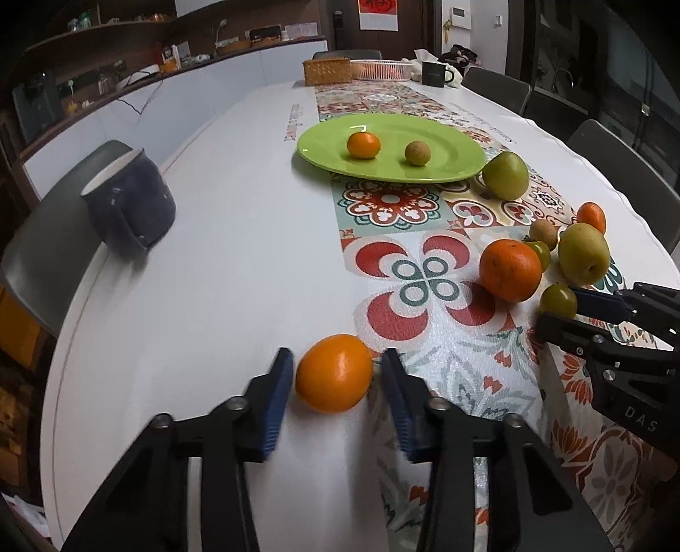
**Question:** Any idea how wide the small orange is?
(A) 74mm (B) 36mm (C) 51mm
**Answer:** B

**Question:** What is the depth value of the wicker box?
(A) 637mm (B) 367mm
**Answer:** A

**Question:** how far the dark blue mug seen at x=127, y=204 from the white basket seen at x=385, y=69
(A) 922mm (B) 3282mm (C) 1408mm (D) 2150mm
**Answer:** A

